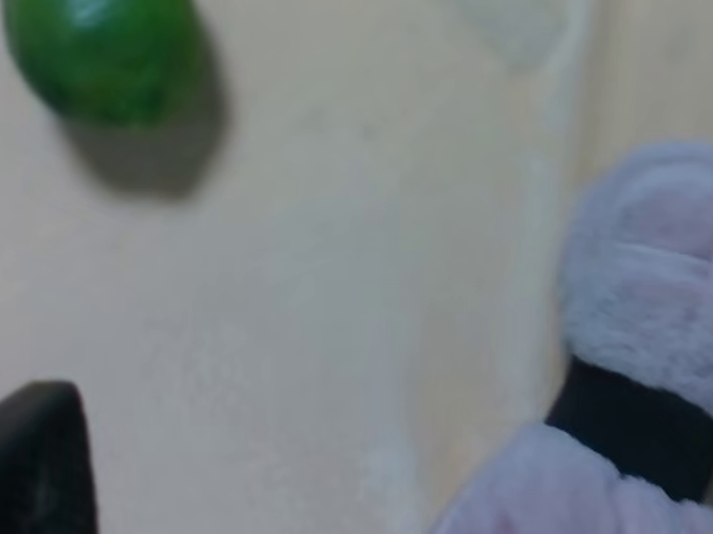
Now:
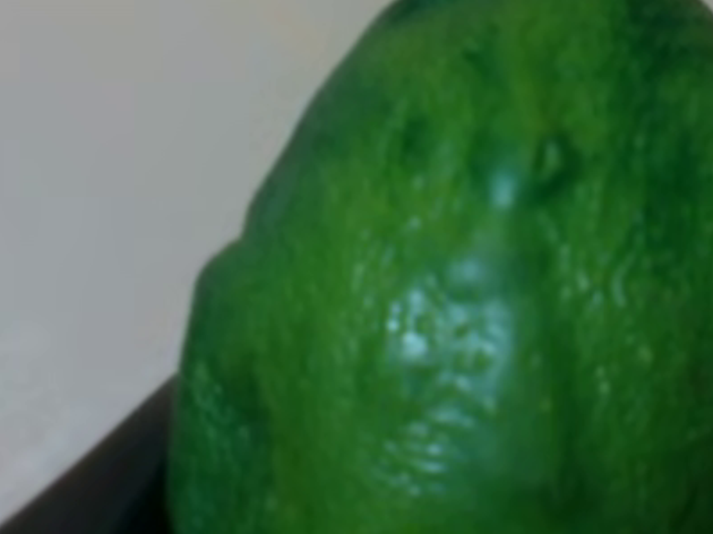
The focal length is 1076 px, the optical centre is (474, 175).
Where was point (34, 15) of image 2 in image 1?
out of view
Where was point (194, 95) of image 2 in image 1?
out of view
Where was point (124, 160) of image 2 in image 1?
out of view
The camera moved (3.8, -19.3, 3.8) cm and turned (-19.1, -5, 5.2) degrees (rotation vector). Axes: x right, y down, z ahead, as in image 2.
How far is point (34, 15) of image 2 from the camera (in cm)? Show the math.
Match in image 1: out of view, so can't triangulate
Depth by eye ≈ 33.3 cm
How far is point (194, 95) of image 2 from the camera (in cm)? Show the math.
Match in image 1: out of view, so can't triangulate
Depth by eye ≈ 33.3 cm
